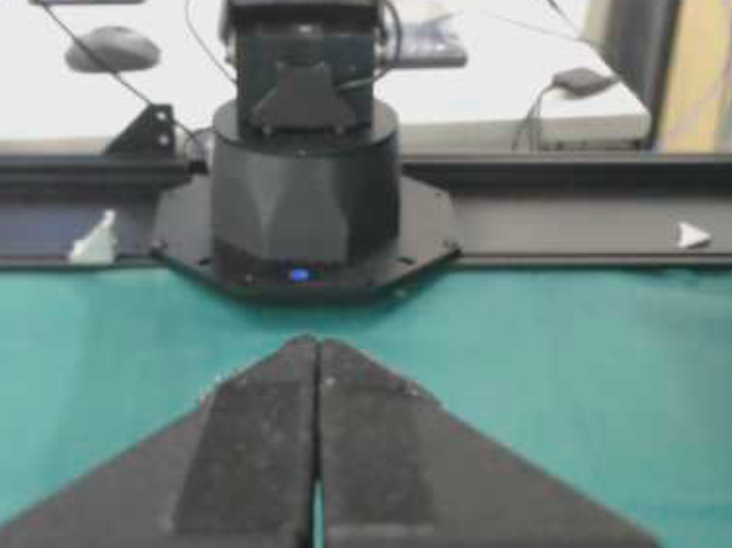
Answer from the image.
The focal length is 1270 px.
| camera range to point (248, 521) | 3.8 inches |
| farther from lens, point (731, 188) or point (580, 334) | point (731, 188) |
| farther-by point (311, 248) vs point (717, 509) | 6.7 inches |
